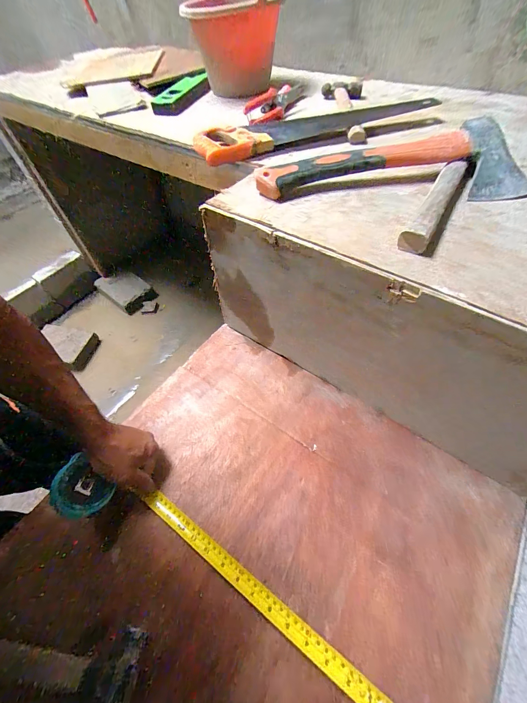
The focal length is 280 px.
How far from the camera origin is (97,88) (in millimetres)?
829

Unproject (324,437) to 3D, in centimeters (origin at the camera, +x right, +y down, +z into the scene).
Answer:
(10.5, 14.9, 48.7)

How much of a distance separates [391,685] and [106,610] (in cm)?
35.8

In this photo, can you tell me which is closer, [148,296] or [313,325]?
[313,325]

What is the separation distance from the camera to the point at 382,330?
1.281 feet

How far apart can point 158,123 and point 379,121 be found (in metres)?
0.574

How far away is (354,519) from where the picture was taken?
1.352 ft

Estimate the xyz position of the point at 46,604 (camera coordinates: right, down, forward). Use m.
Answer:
(-0.281, 0.326, 0.365)

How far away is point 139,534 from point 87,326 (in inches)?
60.33

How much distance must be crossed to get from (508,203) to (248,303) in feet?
1.377

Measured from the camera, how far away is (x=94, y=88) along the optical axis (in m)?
0.834

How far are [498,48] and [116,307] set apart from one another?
1.786 m

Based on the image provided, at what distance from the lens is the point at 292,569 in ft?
1.272

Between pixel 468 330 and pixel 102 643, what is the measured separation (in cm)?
56.8

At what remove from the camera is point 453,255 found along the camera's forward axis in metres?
0.344

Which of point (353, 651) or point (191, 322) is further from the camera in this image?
point (191, 322)

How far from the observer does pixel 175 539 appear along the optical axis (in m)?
0.423

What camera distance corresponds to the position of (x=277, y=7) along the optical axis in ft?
1.918

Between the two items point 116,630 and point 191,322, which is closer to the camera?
point 116,630

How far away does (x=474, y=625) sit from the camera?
1.149 feet

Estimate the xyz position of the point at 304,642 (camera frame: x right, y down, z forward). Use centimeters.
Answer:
(4.7, 33.5, 32.6)
